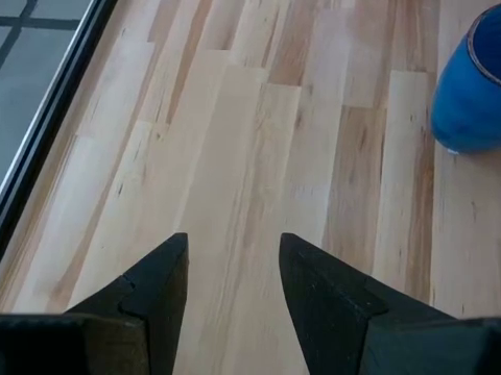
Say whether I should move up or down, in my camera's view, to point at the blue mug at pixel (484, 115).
up
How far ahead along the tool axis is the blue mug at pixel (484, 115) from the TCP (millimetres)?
156
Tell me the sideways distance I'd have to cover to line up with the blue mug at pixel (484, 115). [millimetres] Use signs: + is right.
+194
